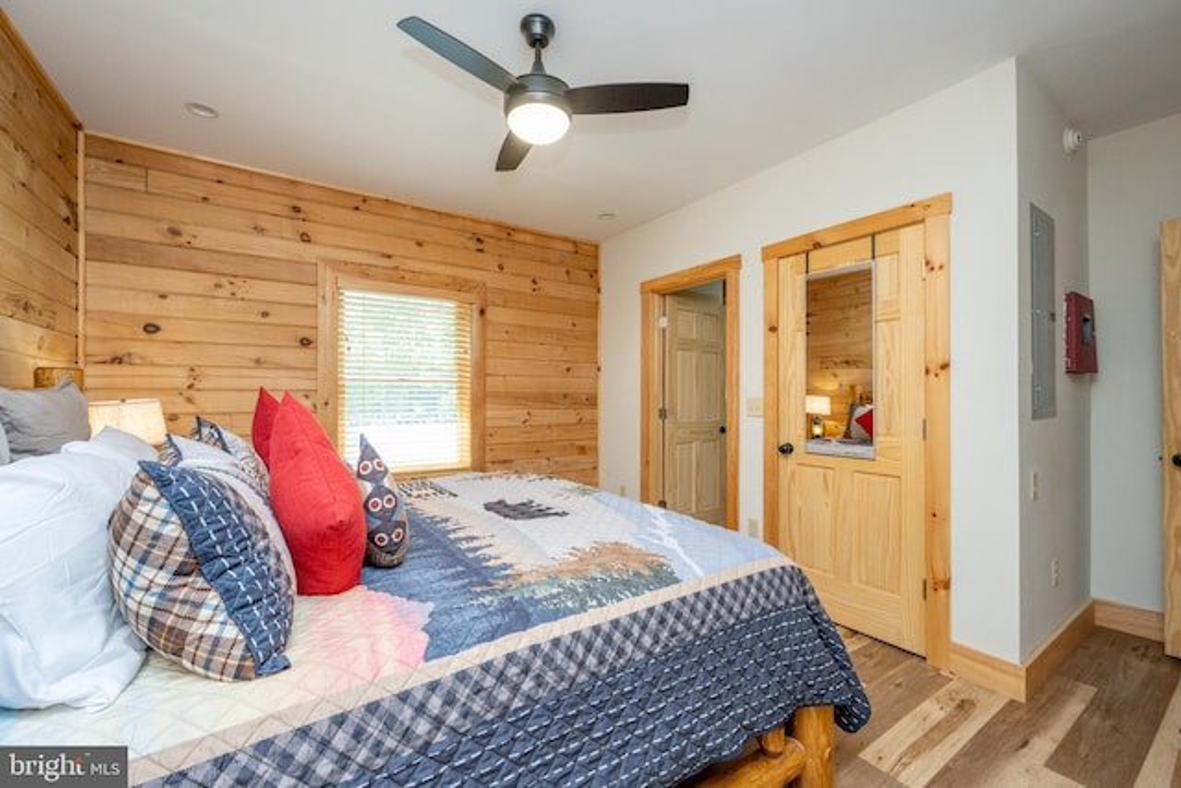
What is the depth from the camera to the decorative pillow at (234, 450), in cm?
161.0
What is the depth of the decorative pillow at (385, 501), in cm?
142.6
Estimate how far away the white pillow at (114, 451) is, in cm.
137.1
